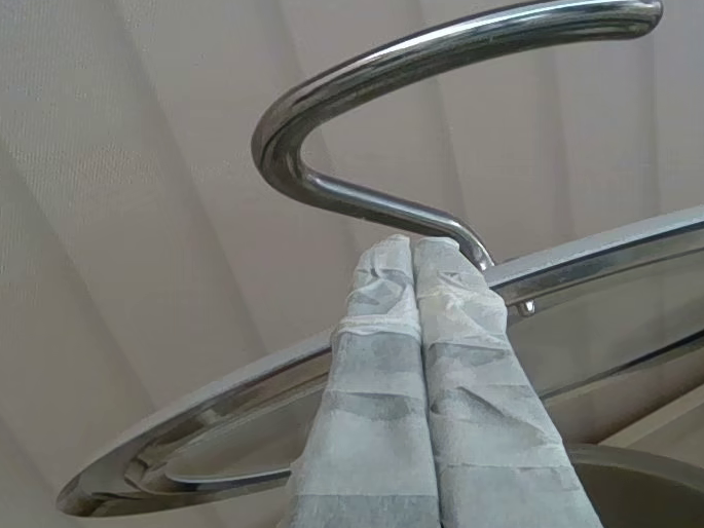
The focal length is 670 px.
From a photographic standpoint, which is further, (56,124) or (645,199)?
(645,199)

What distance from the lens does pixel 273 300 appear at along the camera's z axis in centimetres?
37.1

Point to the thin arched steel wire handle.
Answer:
(415, 55)

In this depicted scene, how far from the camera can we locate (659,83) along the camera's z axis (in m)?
0.414

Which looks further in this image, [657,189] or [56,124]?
[657,189]

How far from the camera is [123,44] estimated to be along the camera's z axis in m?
0.295

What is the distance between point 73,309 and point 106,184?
0.219 ft

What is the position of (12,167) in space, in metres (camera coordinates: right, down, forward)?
(-0.150, -0.042, 0.297)

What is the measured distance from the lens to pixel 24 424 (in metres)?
0.345

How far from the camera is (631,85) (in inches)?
16.01

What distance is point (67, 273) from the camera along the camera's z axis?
323mm

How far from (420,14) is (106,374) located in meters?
0.247

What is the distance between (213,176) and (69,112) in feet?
0.231

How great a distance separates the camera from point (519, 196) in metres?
0.406

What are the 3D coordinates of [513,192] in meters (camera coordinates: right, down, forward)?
(0.098, -0.043, 0.403)

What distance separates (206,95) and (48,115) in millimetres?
69

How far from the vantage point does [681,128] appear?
1.424 ft
